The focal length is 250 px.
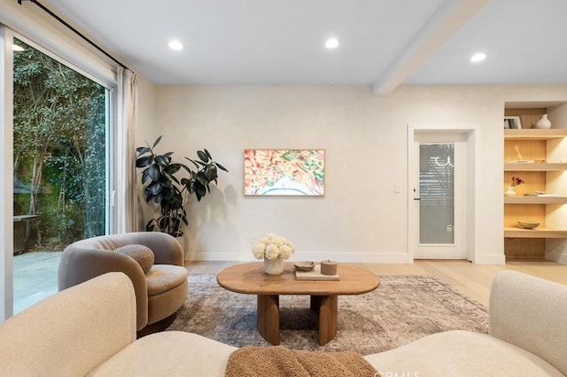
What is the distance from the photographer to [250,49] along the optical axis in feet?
9.53

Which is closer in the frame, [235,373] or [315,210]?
[235,373]

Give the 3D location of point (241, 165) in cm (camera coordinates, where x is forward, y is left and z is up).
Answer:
(397, 66, 37)

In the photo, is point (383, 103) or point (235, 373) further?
point (383, 103)

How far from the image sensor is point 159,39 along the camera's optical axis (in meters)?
2.71

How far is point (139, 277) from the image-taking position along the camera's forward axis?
1.71m

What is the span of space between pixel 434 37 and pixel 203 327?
333cm

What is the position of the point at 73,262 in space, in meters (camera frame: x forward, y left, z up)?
(1.76, 1.49, -0.53)

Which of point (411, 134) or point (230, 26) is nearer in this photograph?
point (230, 26)

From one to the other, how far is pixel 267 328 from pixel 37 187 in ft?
7.74

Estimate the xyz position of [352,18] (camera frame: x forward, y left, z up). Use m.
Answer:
(2.34, -0.65, 1.60)

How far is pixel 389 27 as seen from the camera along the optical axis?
8.13 feet

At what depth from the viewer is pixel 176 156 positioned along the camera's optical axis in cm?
401

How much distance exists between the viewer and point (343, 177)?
12.9 feet

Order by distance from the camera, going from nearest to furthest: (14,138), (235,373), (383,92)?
(235,373) → (14,138) → (383,92)

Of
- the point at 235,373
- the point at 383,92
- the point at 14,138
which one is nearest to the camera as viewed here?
the point at 235,373

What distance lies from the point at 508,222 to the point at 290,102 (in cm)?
406

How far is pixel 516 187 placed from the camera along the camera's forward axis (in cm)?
401

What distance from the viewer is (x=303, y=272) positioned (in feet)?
6.61

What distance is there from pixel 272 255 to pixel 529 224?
4.25 meters

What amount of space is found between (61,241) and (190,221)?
1.66 metres

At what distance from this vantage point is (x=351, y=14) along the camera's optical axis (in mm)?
2280

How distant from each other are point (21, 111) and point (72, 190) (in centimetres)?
86
